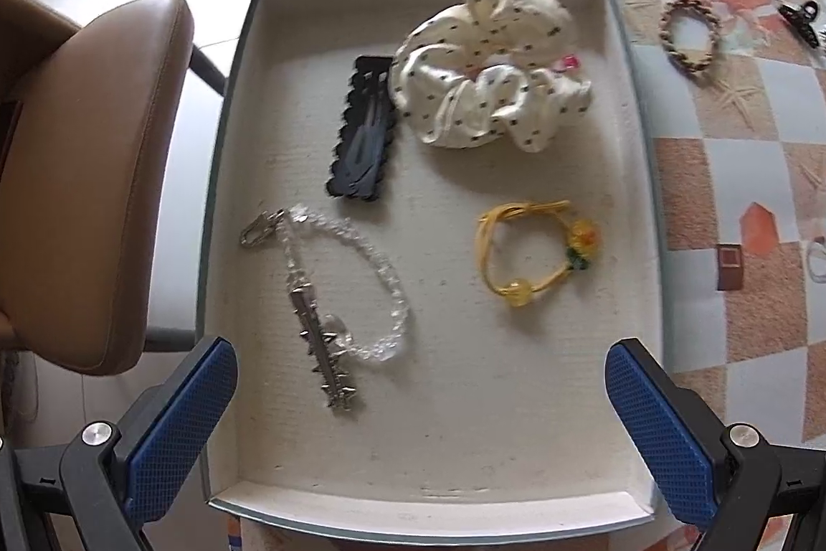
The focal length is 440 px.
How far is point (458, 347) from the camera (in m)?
0.20
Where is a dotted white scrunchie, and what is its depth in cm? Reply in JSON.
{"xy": [490, 67], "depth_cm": 20.1}
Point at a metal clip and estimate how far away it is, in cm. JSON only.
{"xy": [315, 338], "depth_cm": 20.3}
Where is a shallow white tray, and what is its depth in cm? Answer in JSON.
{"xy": [558, 501], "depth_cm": 17.7}
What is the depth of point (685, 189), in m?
0.21
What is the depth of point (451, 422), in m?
0.19
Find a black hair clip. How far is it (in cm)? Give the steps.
Location: (365, 128)
Endpoints: (342, 122), (394, 134)
Apparent size = √((394 - 342)² + (134 - 122)²) = 53 px
True size ≈ 2.9 cm
Depth = focal length · true size / apparent size = 440 · 2.9 / 53 = 24.1 cm
